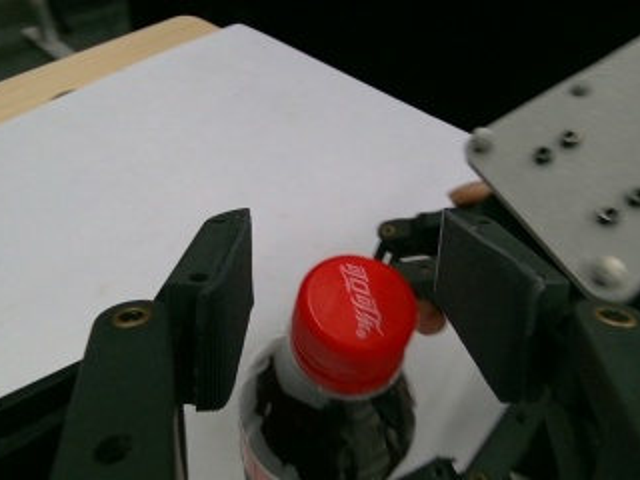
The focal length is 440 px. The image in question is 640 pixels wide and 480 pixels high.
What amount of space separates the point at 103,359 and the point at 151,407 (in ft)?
0.04

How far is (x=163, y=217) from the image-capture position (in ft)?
1.19

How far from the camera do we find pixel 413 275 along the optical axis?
0.17 meters

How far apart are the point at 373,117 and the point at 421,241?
34.5cm

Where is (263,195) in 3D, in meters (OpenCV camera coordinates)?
(-0.052, -0.041, 0.394)

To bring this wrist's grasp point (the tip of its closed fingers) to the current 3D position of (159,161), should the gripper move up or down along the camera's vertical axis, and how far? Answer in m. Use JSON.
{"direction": "up", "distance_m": 0.076}

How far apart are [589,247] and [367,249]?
272 mm

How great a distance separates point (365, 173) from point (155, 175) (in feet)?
0.65

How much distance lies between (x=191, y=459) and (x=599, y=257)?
0.24 m

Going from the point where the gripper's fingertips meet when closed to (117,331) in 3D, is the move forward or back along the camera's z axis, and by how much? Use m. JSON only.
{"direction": "back", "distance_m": 0.043}

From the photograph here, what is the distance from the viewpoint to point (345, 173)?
43.0 centimetres

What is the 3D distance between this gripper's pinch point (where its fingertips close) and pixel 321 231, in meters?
0.27

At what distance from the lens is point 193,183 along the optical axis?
0.39m

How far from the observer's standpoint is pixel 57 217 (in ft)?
1.14

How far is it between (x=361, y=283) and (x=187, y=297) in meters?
0.06

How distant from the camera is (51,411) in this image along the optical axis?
70 mm

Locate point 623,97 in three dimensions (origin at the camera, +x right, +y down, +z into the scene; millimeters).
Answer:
(81, -38, 115)

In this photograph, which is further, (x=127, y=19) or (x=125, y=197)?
(x=127, y=19)

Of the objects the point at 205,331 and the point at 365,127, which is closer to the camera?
the point at 205,331

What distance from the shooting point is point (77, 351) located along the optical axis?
11.09 inches

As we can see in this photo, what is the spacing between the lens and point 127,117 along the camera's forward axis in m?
0.43

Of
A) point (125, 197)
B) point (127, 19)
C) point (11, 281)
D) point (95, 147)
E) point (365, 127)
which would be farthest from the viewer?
point (127, 19)

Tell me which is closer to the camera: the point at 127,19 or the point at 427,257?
the point at 427,257

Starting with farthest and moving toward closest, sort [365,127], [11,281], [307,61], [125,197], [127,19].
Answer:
[127,19] → [307,61] → [365,127] → [125,197] → [11,281]

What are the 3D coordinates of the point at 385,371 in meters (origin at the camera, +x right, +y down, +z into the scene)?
(0.017, 0.035, 0.117)

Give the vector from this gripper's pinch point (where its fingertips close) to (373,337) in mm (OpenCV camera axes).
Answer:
(5, 23, 1)

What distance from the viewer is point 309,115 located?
48.1cm
